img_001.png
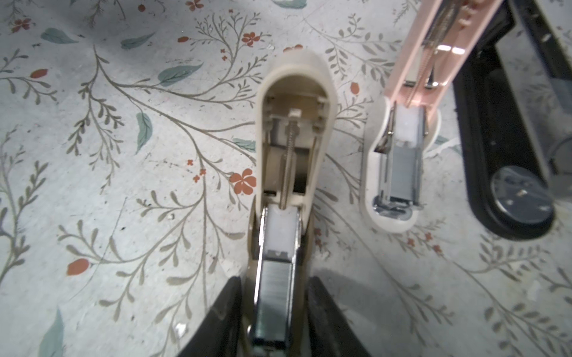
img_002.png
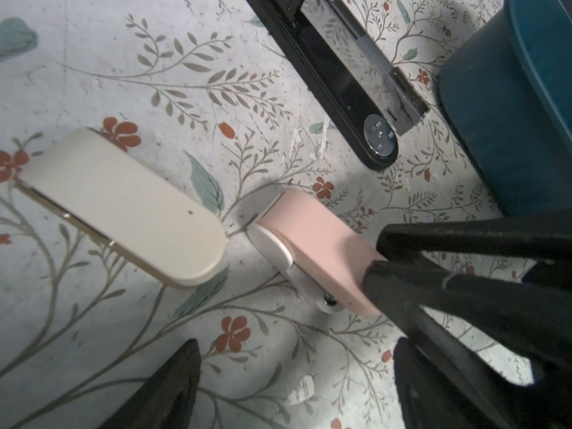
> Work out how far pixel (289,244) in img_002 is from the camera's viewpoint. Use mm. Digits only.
99
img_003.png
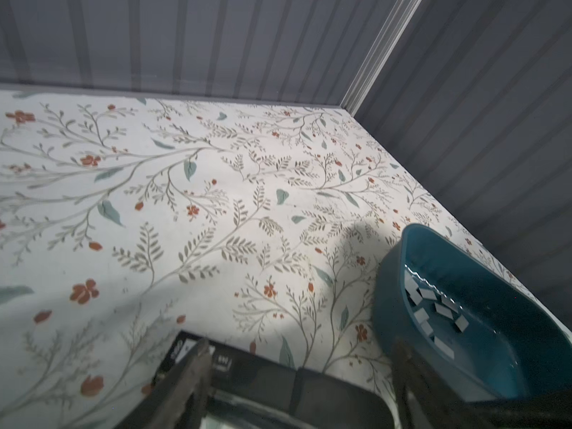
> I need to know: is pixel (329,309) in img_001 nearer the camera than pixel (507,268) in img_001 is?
Yes
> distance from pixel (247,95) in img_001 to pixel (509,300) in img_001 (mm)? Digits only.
172
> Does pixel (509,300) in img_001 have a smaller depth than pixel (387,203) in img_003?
Yes
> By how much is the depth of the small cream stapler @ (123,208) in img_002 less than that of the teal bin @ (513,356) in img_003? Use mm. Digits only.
233
